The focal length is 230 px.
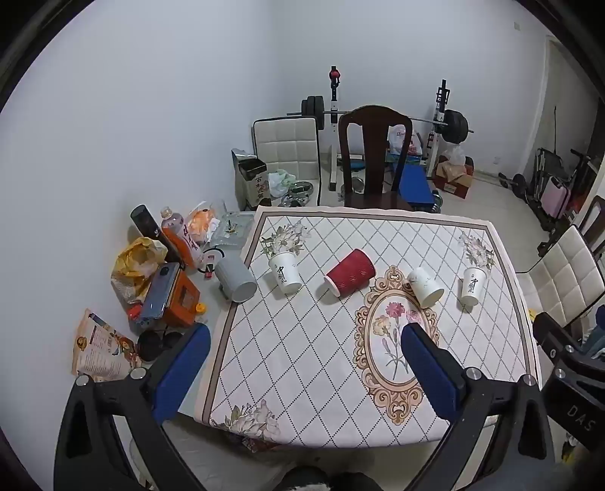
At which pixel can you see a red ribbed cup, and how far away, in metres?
[350,273], 0.528 metres

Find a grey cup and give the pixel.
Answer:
[235,278]

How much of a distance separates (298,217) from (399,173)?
2.745 feet

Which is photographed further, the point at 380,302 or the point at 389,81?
the point at 389,81

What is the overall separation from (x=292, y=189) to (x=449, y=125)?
152.0 centimetres

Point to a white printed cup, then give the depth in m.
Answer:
(286, 273), 0.555 m

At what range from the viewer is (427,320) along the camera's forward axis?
49.3cm

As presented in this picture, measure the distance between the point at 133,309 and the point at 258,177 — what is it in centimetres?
85.3

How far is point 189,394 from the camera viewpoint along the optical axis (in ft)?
1.389

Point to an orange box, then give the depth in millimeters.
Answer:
(178, 298), 492 millimeters

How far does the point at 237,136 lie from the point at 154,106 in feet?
2.101

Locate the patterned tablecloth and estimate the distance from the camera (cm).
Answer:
[303,359], 47.2 cm

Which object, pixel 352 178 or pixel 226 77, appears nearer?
pixel 226 77

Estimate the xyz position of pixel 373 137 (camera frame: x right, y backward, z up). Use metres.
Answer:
(0.372, -1.099, 0.640)

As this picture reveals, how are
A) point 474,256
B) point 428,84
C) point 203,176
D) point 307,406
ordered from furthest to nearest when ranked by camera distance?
point 428,84
point 203,176
point 474,256
point 307,406

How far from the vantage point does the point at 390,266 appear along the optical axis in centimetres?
60.5

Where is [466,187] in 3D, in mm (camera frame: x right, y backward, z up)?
(1559, -1771, 662)

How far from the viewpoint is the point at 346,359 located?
1.521 feet

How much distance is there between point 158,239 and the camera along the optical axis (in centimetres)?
53.5

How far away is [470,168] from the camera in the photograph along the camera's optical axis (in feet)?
5.663

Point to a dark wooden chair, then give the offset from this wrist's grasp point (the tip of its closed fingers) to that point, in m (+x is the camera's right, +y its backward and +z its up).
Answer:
(373, 155), offset (0.382, -1.034, 0.594)

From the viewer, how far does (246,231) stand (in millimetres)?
731

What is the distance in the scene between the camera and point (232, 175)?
1.102 m
